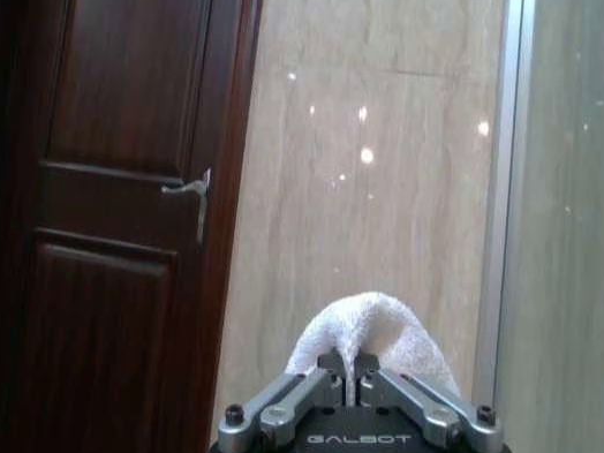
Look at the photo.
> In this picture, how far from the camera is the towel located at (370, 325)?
Looks like 8.8 in.
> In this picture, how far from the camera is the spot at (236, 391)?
Looks like 30.2 in.
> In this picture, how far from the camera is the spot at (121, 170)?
Looks like 39.2 in.
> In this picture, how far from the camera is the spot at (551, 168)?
Looks like 25.7 in.
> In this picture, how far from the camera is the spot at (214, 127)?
Looks like 37.5 in.
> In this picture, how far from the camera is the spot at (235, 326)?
Looks like 30.8 in.
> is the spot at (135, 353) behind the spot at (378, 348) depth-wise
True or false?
True.
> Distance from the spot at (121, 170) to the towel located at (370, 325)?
Straight line: 36.8 in.
